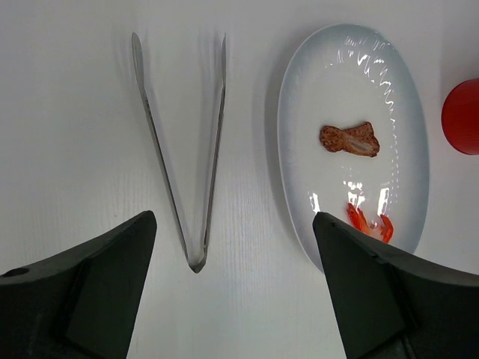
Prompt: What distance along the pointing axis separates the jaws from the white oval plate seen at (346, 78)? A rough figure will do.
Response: Roughly 26 cm.

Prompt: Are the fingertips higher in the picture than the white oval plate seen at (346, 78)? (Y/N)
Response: N.

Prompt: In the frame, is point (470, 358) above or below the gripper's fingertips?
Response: Below.

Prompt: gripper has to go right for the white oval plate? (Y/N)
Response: Y

